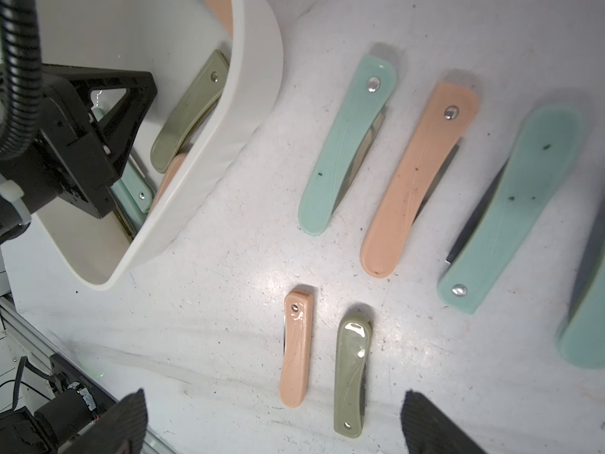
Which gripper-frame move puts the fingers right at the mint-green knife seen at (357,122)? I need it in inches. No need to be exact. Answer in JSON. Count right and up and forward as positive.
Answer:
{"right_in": 2, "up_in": 3, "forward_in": 4}
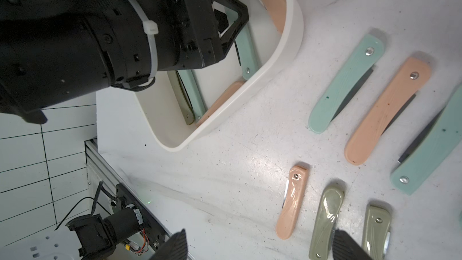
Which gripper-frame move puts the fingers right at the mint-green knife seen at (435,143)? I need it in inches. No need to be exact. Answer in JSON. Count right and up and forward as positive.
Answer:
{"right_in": 6, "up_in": 0, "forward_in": 3}
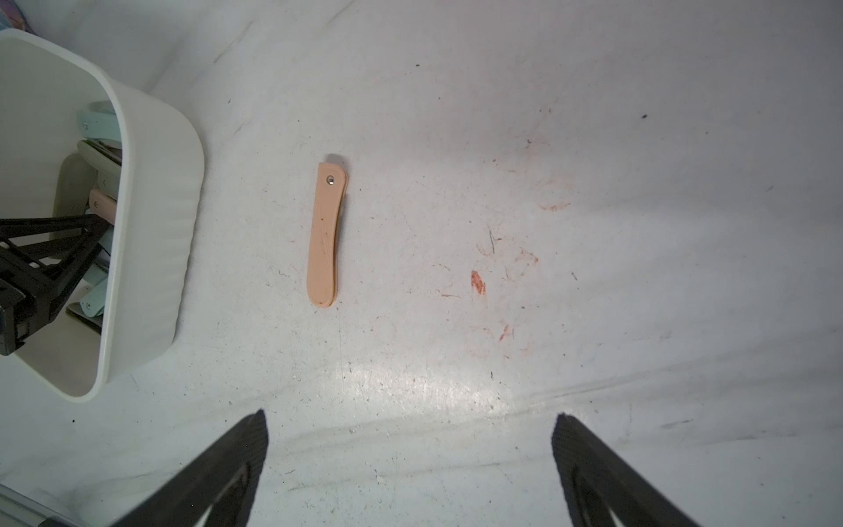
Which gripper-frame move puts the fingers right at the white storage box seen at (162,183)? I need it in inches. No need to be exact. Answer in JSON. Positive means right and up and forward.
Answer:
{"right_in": -7, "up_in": 2, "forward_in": 6}
